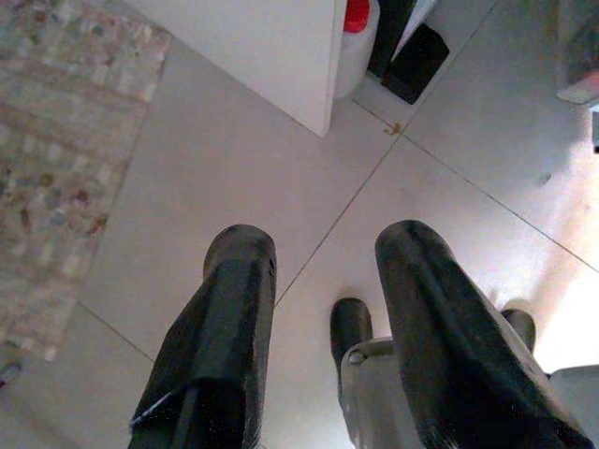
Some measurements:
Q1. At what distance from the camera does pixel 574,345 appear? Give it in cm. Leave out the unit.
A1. 60.7

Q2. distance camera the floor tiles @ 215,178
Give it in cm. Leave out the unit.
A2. 64.7

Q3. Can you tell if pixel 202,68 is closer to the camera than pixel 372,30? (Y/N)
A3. N

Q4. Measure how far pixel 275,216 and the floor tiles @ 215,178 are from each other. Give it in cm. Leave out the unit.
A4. 12.2

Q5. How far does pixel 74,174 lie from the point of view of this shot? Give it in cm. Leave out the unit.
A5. 66.2

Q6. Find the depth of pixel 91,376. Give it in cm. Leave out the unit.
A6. 64.5

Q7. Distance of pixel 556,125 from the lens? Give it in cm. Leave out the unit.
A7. 62.2

